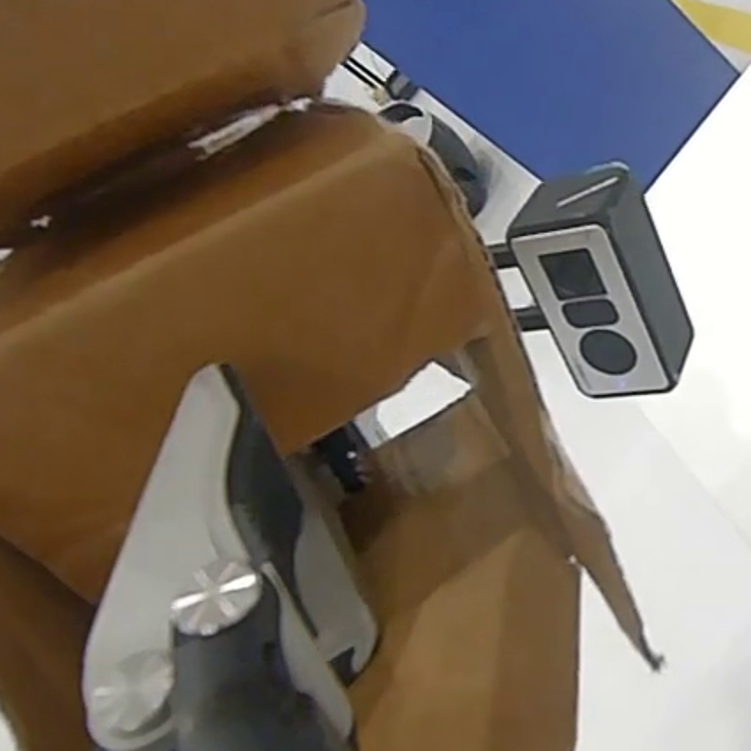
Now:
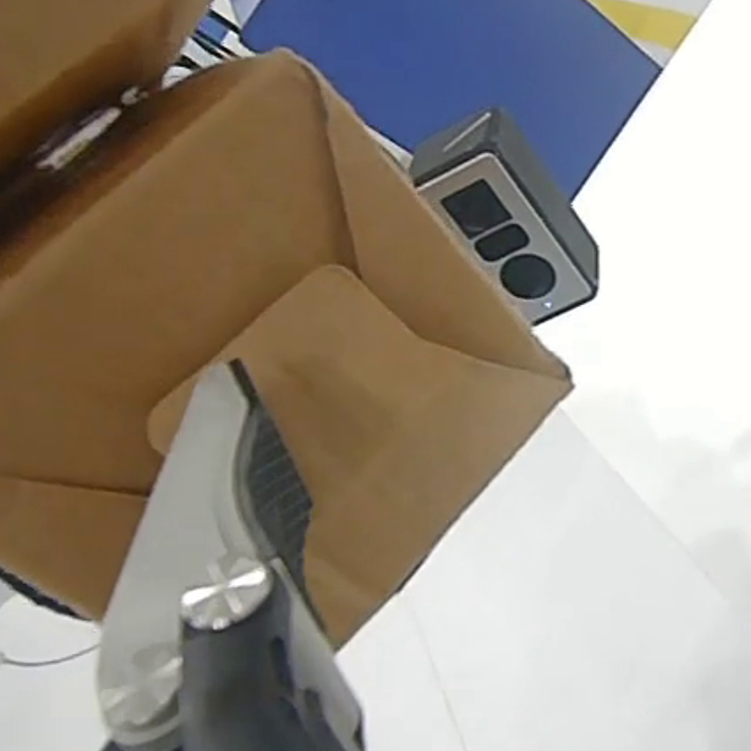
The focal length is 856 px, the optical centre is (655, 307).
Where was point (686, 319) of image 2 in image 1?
[750, 319]
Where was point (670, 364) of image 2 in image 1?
[731, 362]
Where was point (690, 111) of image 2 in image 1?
out of view
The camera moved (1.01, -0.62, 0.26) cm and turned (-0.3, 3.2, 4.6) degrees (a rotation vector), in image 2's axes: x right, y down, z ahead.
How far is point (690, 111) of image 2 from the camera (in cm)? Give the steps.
Match in image 1: out of view, so can't triangulate
Depth ≈ 65.1 cm
